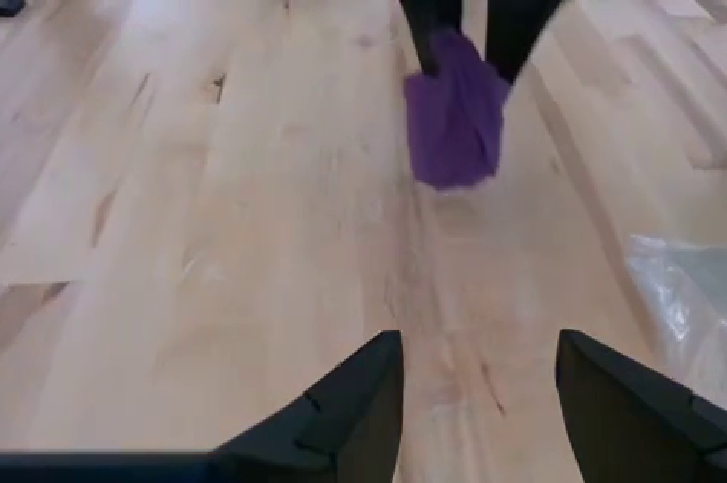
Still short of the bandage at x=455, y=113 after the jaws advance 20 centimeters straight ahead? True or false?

false

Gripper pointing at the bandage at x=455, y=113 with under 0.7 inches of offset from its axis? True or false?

false

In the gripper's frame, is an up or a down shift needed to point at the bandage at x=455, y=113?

up

